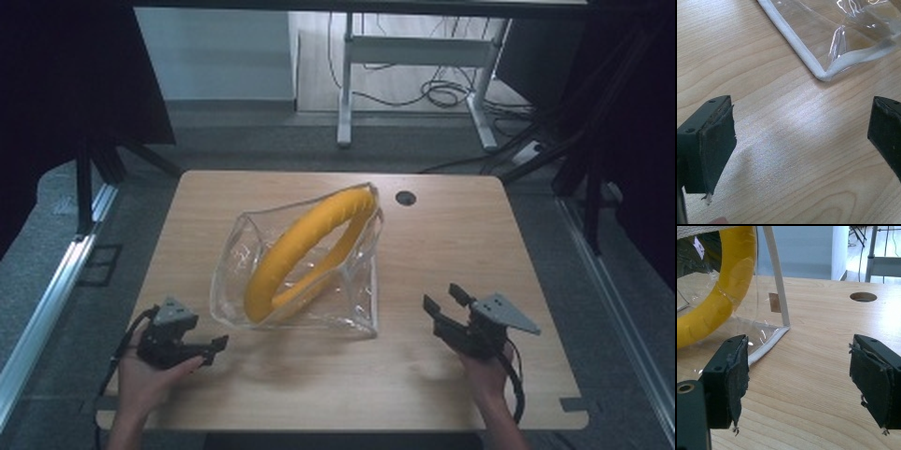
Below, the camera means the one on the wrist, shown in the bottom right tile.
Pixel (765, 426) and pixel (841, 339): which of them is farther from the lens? pixel (841, 339)
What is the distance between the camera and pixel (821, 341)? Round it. ~0.29 meters
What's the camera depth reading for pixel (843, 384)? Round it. ~0.22 meters
